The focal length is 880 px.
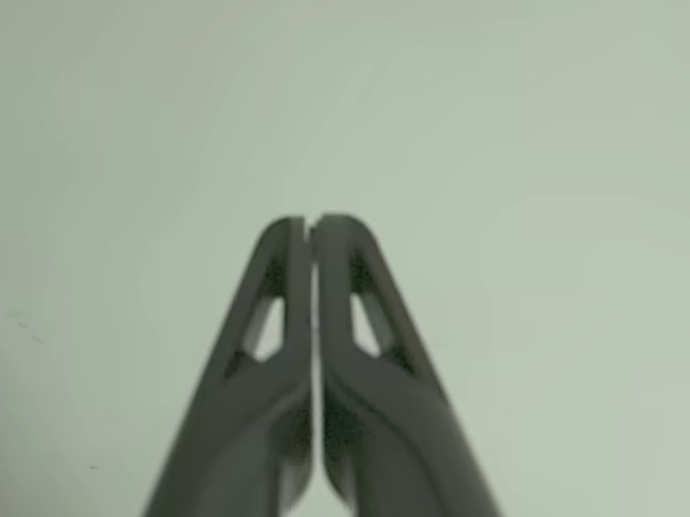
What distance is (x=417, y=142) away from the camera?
0.764 m

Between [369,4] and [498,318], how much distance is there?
34.0cm

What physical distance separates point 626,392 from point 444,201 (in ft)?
0.967

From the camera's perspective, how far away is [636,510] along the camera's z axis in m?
1.015

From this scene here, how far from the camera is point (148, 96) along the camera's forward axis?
28.99 inches

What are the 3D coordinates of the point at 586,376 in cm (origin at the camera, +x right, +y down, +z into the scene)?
(24.3, 11.6, 90.9)

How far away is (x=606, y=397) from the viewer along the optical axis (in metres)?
0.925

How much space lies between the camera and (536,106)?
749 mm

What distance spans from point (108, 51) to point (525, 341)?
484 mm

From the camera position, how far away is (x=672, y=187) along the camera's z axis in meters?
0.792

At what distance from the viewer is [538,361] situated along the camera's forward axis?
0.898 m

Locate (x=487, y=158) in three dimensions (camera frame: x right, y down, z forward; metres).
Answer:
(0.126, -0.089, 0.775)

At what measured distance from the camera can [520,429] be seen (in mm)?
949

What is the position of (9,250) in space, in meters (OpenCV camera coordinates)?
(-0.316, -0.008, 0.820)

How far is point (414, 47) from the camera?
0.717m

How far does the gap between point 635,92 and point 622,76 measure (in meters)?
0.019
